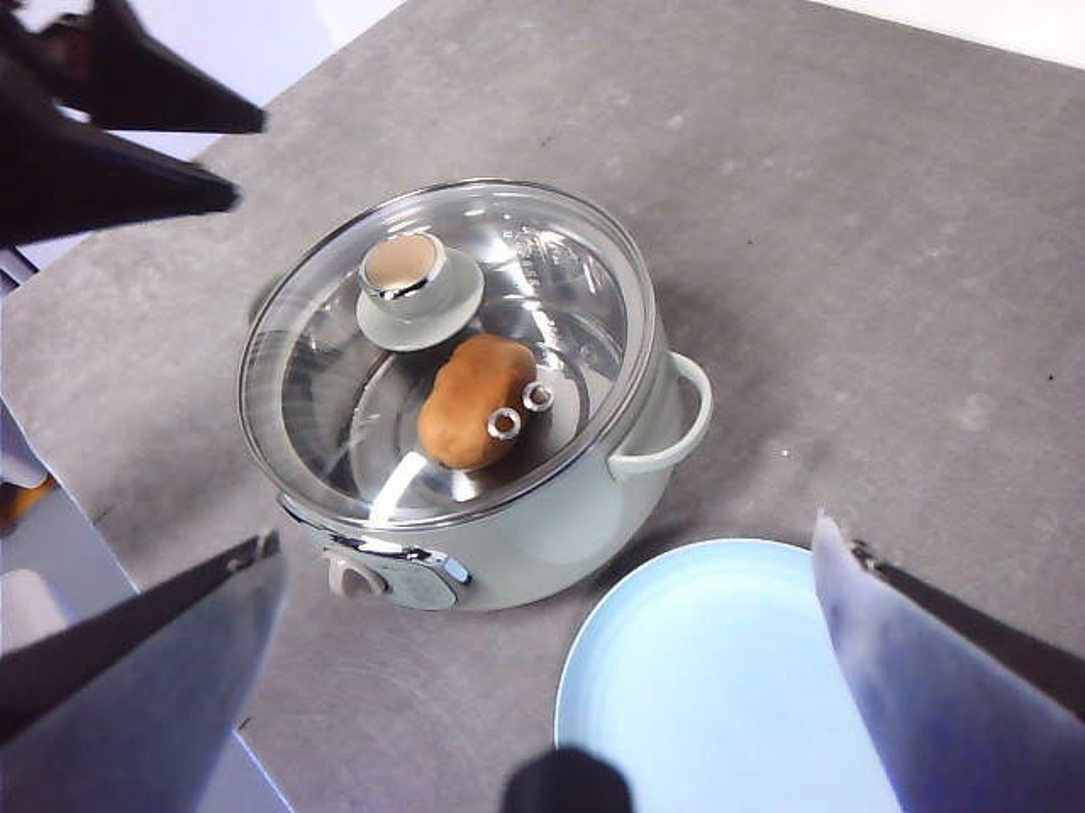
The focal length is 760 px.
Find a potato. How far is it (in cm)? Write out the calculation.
Pixel: (487, 371)
Opposite edges: (450, 467), (507, 339)
Apparent size = sqrt((507 - 450)^2 + (467 - 339)^2) = 140 px
Physical size: about 8.6 cm
Distance from the camera = focal length * physical size / apparent size = 760 * 8.6 / 140 = 46.7 cm
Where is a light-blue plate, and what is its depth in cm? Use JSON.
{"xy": [702, 681], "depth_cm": 8.3}
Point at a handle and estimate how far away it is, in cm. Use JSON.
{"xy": [623, 464], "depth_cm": 37.4}
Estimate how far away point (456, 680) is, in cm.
8.2
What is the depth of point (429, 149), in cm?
73.9
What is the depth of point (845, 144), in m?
0.62
